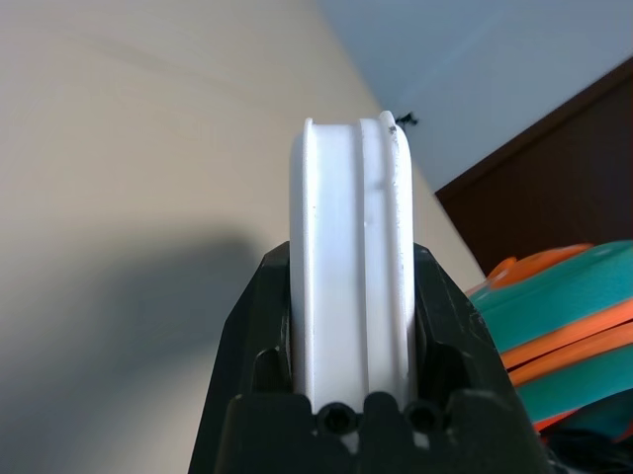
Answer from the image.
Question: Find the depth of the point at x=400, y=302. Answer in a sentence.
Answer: In camera coordinates, the point at x=400, y=302 has a depth of 8.3 cm.

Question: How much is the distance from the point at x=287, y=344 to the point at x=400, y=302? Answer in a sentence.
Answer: The real-world distance between the point at x=287, y=344 and the point at x=400, y=302 is approximately 2.5 cm.

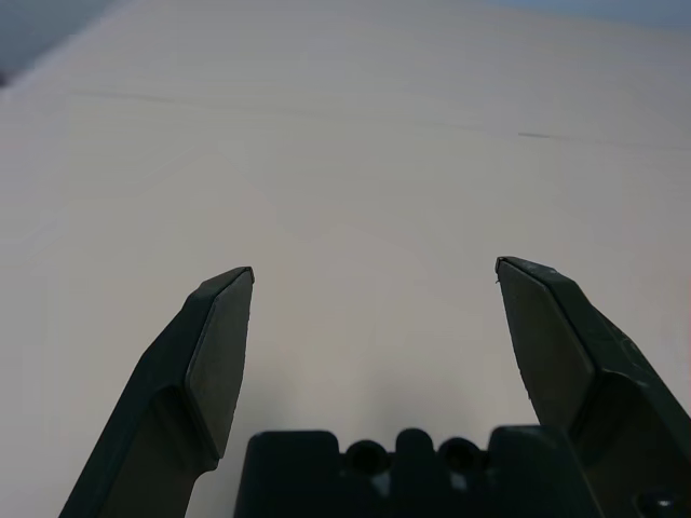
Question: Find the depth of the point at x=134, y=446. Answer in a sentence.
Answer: In camera coordinates, the point at x=134, y=446 has a depth of 6.8 cm.

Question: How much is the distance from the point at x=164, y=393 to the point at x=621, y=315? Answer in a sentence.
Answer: The real-world distance between the point at x=164, y=393 and the point at x=621, y=315 is approximately 27.1 cm.

